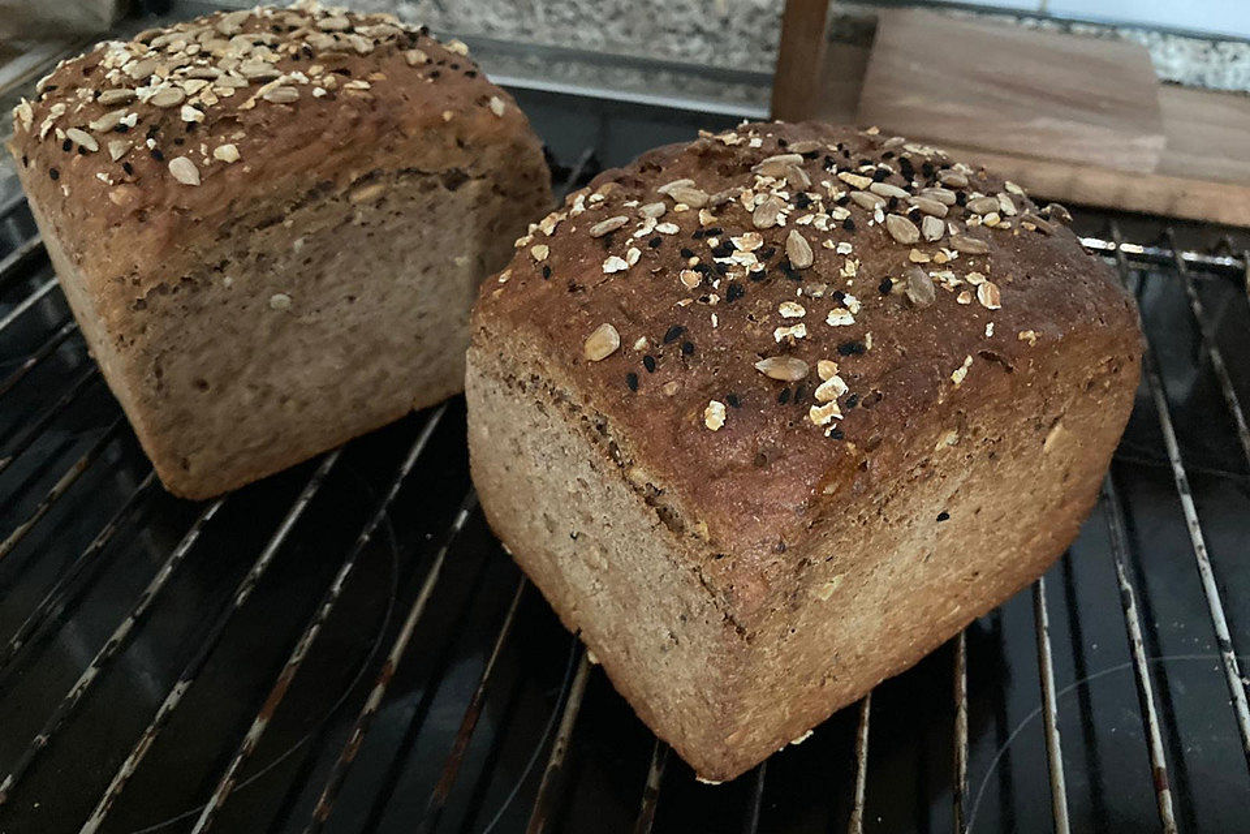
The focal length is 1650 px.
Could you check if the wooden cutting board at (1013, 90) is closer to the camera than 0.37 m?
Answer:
No
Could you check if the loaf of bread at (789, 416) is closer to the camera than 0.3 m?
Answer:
No
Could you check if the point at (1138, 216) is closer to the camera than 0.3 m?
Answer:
No
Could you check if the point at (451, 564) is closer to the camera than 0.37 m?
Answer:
No
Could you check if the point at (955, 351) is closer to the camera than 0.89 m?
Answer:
Yes
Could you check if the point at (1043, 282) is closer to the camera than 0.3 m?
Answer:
No
